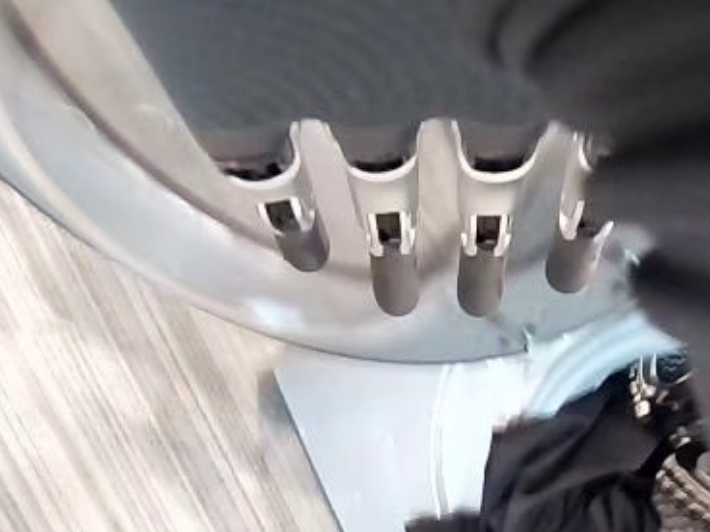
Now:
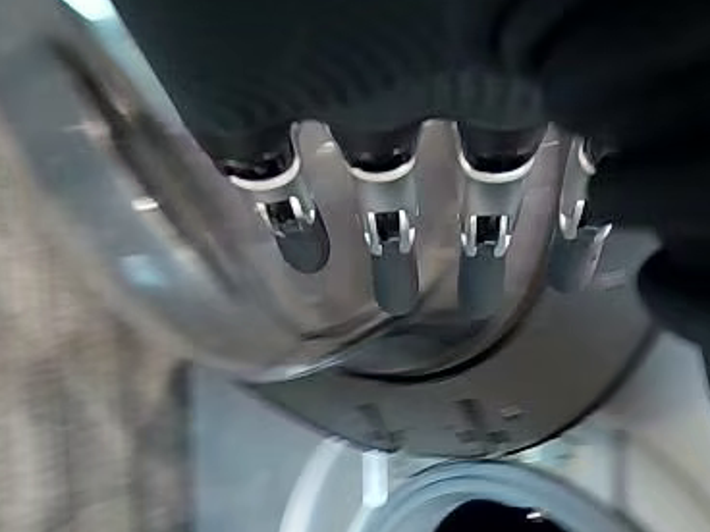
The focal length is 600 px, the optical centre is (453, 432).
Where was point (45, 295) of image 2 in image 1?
[123, 360]
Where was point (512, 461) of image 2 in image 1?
hidden
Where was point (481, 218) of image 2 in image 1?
on the gripper
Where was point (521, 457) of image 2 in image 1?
hidden
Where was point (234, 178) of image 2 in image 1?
on the gripper
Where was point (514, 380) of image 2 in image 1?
hidden
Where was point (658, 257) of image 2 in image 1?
on the gripper
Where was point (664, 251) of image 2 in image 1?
on the gripper
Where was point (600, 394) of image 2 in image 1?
out of view
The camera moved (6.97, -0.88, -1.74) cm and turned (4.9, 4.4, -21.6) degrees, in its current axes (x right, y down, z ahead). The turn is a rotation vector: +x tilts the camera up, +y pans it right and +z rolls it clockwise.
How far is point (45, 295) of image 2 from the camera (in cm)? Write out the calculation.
Same point in image 1: (123, 360)
Lens distortion: small
Without the rotation = (123, 360) rotated by (-4.9, -4.4, 21.6) degrees = (110, 280)
Shift in x = 110 - 45 = 65 px
Pixels from centre = 110 - 453 = -343 px
Depth = (focal length * move right - pixels from centre * move ahead) / shift = (600 * 6.97 - (-343) * (-1.74)) / 65 = (4182 - 596.82) / 65 = 3585.18 / 65 = 55.2 cm
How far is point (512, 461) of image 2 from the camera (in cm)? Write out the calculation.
Same point in image 1: hidden, so can't triangulate
Depth by eye ~ 40.6 cm
